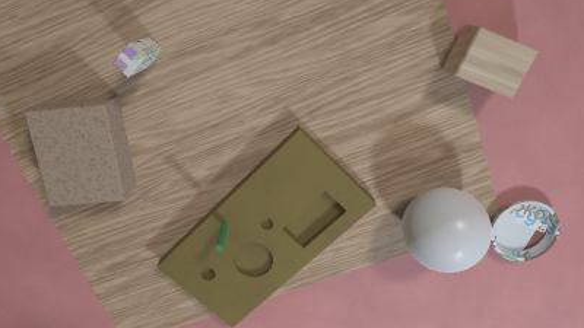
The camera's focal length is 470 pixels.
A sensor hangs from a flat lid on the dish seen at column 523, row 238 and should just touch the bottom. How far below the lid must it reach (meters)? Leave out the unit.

0.008

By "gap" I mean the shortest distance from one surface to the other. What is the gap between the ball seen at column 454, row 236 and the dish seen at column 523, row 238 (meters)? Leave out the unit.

0.021

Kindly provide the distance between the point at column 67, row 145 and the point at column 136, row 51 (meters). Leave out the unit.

0.099

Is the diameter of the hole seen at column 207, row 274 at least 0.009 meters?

yes

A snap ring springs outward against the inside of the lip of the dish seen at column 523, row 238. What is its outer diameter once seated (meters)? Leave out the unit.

0.050

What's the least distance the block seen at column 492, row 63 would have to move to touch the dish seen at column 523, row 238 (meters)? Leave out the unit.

0.096

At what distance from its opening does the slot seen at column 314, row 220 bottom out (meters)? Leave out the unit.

0.008

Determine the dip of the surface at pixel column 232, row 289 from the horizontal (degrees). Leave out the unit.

0

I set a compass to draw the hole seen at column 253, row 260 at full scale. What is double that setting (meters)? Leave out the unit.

0.034

